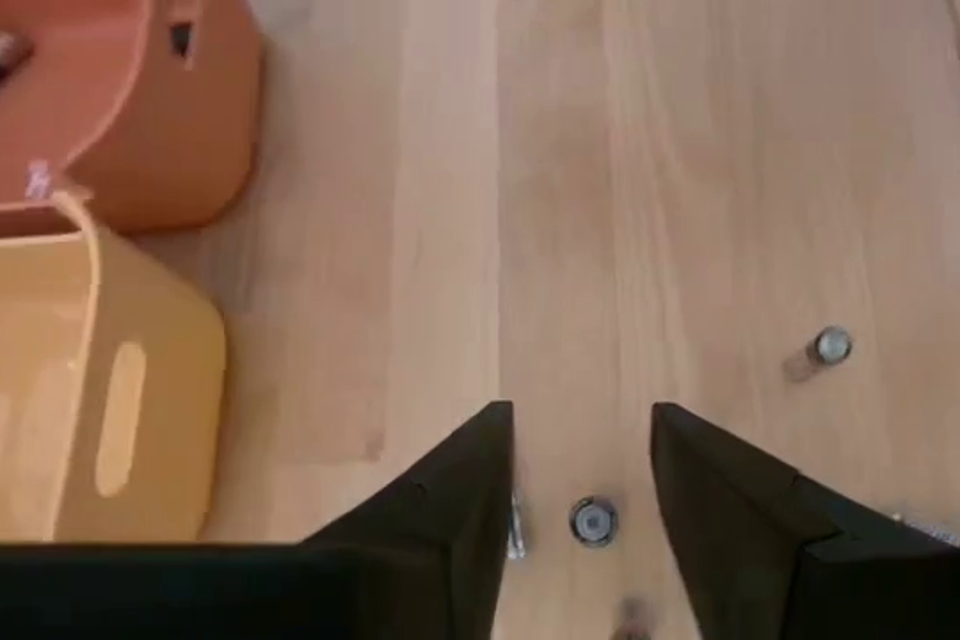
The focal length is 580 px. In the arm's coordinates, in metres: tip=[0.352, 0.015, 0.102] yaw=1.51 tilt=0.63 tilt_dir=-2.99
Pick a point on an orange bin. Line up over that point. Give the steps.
Orange bin: at (96, 336)
Where the gripper would land: (615, 455)
Error right in the image ~ -0.150 m
Error up in the image ~ 0.032 m
Image right, in the arm's axes = (cos(yaw), sin(yaw)) = (cos(1.51), sin(1.51)) = (0.061, 0.998)
Image up, in the arm's axes = (-sin(yaw), cos(yaw)) = (-0.998, 0.061)
Move = error right * image right + error up * image up = -0.150 * (0.061, 0.998) + 0.032 * (-0.998, 0.061) = (-0.041, -0.148) m
Target = tip + move = (0.352, 0.015) + (-0.041, -0.148) = (0.311, -0.133) m
Length of the move = sqrt((-0.041)**2 + (-0.148)**2) = 0.154 m
Lined up to begin with (within 0.02 m)? 0.154 >= 0.02, so no
